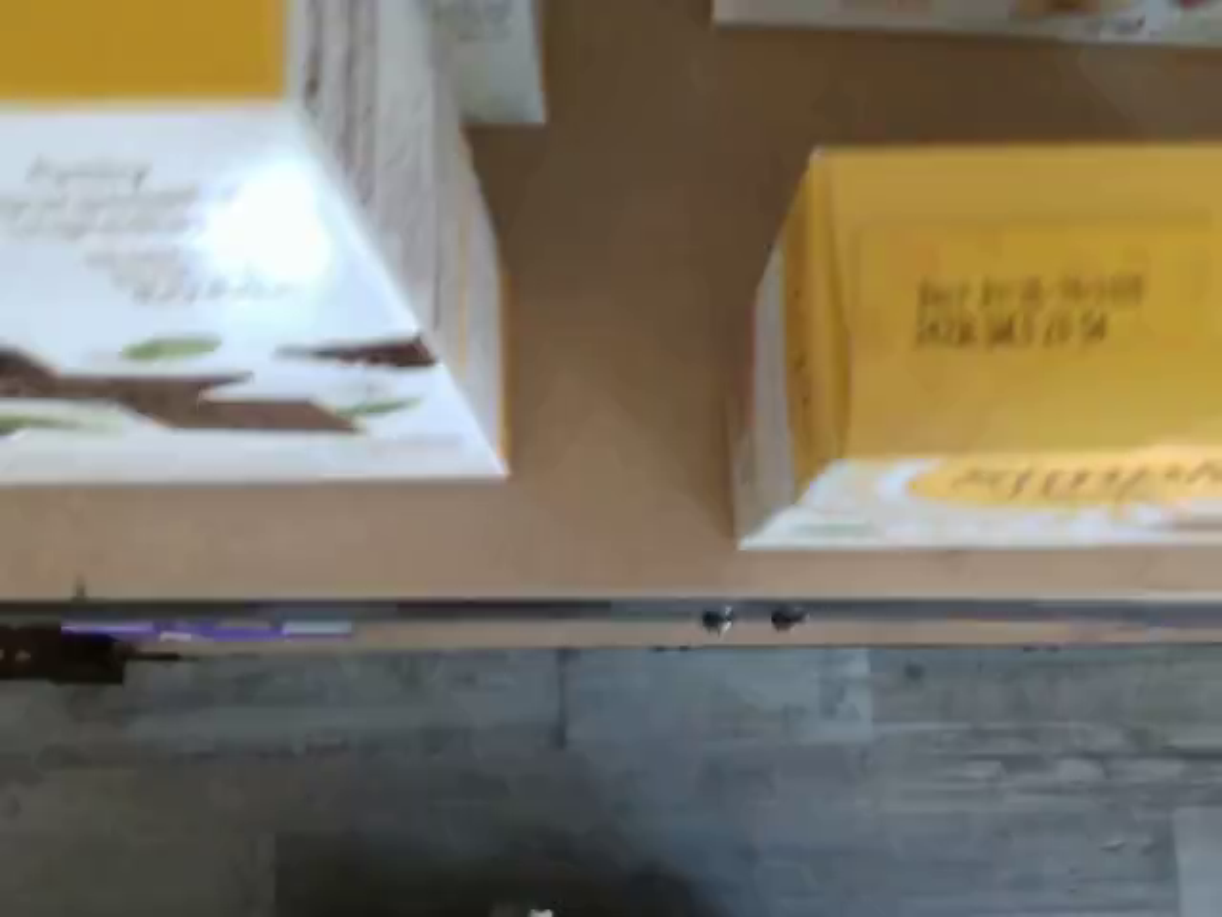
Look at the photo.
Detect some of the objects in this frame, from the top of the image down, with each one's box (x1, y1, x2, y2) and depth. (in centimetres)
- yellow and white box: [0, 0, 506, 483]; 12.6 cm
- white box: [430, 0, 546, 124]; 26.7 cm
- yellow and white box: [733, 145, 1222, 550]; 15.6 cm

